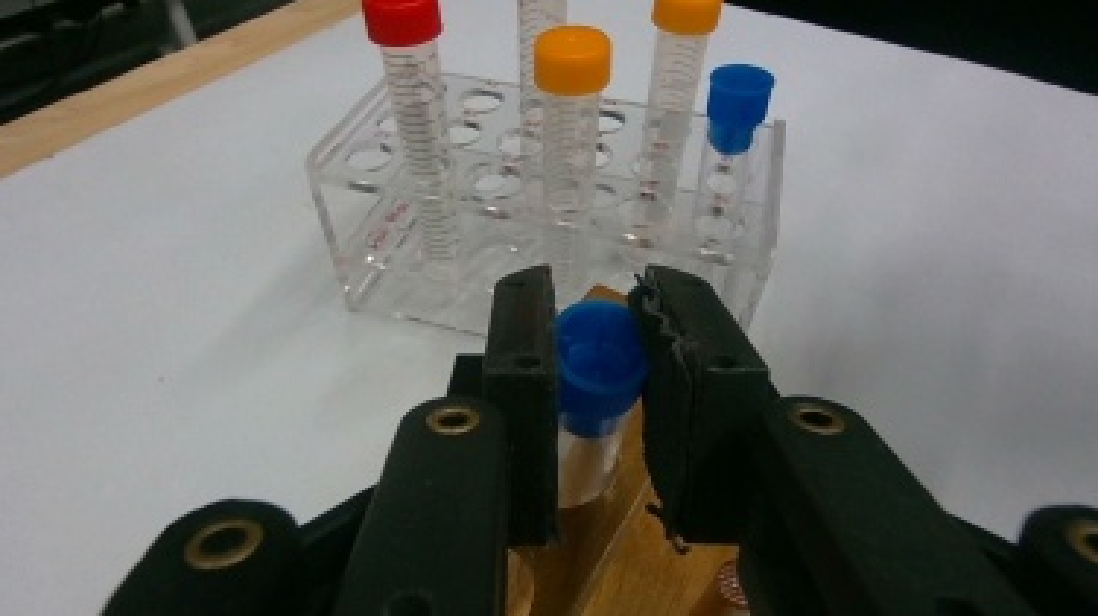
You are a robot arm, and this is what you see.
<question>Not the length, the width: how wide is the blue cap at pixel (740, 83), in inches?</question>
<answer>about 0.6 inches</answer>
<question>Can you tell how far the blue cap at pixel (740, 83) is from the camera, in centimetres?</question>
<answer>about 16.2 centimetres</answer>
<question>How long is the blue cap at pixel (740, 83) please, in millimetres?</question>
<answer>about 22 millimetres</answer>
